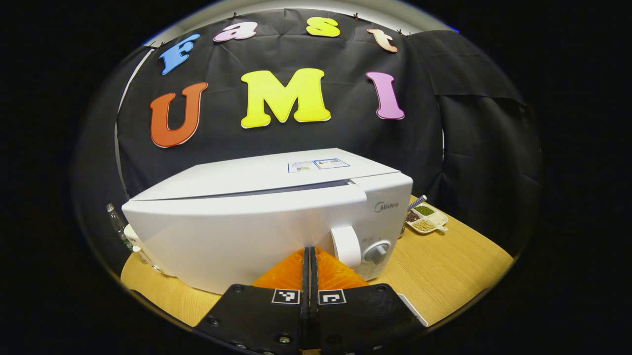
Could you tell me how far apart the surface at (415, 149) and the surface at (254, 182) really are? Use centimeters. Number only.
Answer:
77.9
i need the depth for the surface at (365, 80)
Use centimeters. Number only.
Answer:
57.1
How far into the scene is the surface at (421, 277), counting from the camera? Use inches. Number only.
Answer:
7.9
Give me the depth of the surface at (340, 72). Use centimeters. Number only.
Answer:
55.4
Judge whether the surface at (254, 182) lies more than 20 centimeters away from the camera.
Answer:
No
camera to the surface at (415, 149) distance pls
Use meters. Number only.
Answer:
0.660
